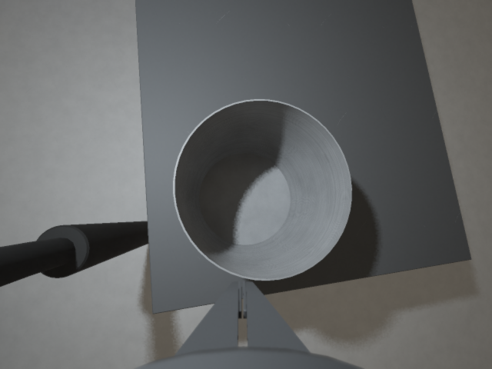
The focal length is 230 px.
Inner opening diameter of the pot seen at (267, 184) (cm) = 22.4
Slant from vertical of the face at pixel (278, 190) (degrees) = 90
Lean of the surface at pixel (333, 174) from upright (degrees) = 1
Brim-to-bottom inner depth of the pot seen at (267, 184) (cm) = 18.8
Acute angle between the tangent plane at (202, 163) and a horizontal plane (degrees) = 81
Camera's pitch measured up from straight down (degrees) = 12
